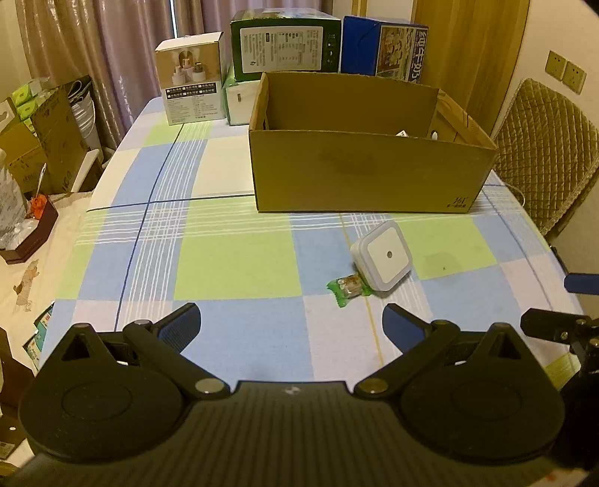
From where this photo was taken, how far away is the cardboard box at 367,175? No need to be exact. Looks like 33cm.
From the camera's point of view, which is nearer: pixel 60,186 or the white square night light at 383,258? The white square night light at 383,258 is closest.
Find the distance between the white square night light at 383,258 and pixel 122,280. No need to be exact. My estimate is 31cm.
What's the depth to the green-wrapped candy at 347,287? No need to be exact. Close to 29cm.
How far from the camera would you say the checked tablecloth at 232,262 is? No need to be exact. About 33cm from the camera.
How far is pixel 122,280 from where the picture was taken? No need to be exact. It's 30cm away.
Could you estimate how far pixel 411,132 is from the camera? No need to be exact. 50cm, roughly.
